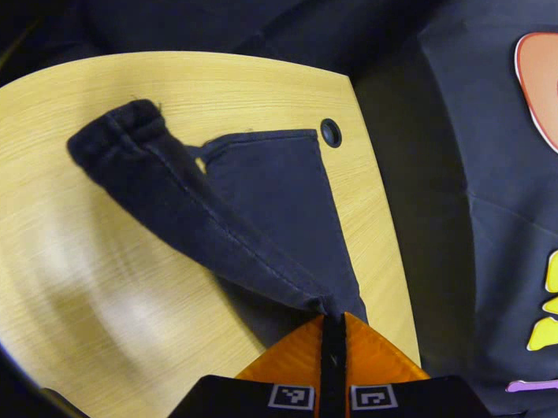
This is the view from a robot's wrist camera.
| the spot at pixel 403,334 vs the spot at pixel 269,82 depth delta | 202 millimetres |
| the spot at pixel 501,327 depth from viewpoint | 321 millimetres |
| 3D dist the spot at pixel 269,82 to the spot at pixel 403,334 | 674 millimetres |
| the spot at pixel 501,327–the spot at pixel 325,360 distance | 561 millimetres |
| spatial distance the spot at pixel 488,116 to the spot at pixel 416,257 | 354 millimetres |
